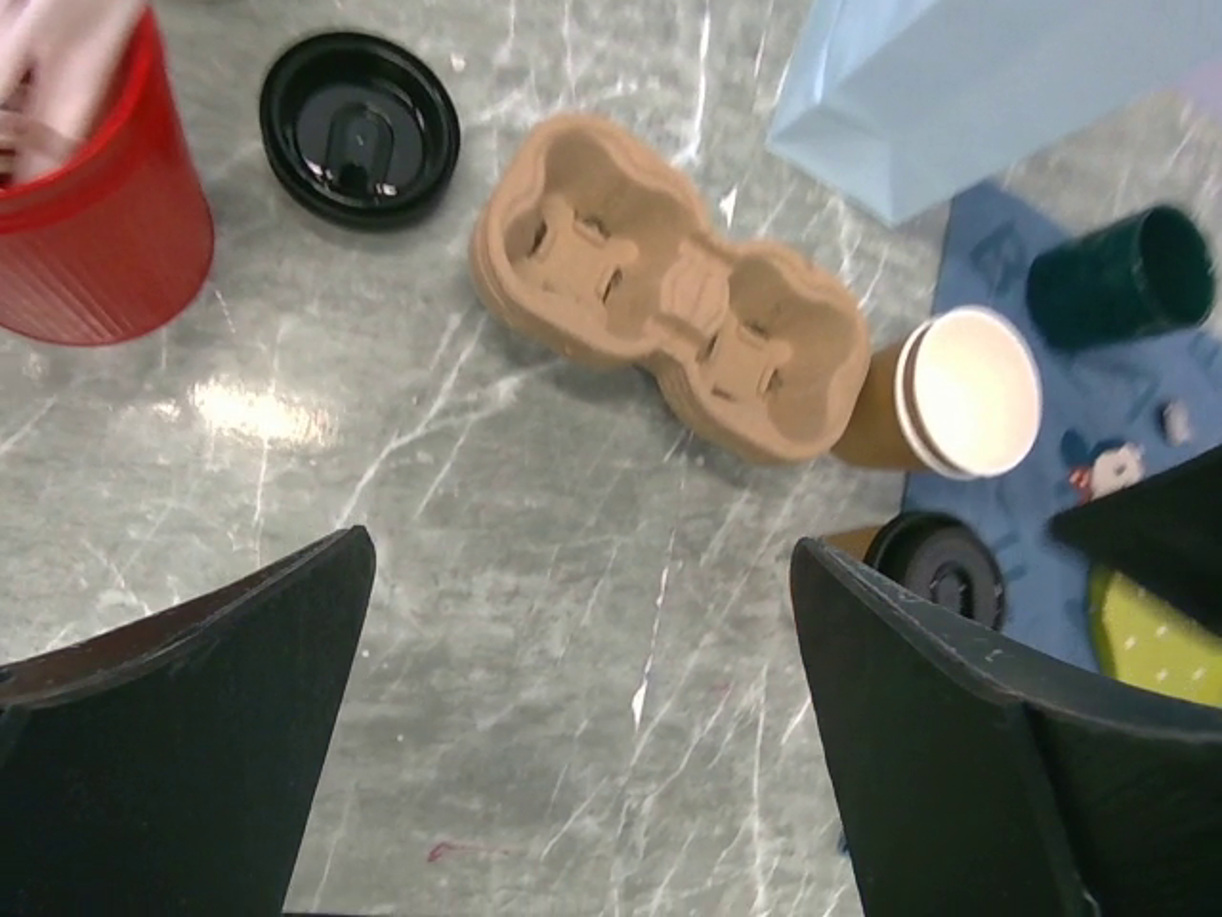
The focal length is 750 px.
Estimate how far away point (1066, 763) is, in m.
0.06
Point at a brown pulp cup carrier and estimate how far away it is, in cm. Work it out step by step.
Position in the image: (600, 256)
Edges: (497, 187), (856, 397)
Apparent size = √((856 − 497)² + (397 − 187)²) = 416 px
True size ≈ 21.5 cm
Depth = focal length × true size ÷ apparent size = 750 × 21.5 ÷ 416 = 38.8 cm
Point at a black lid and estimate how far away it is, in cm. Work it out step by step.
Position in the image: (358, 119)
Edges: (262, 130), (459, 130)
Apparent size = 459 − 262 = 197 px
True size ≈ 8.9 cm
Depth = focal length × true size ÷ apparent size = 750 × 8.9 ÷ 197 = 33.9 cm
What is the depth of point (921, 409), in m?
0.37
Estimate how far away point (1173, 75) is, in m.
0.35
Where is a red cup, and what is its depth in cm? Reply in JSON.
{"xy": [107, 237], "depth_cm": 24.2}
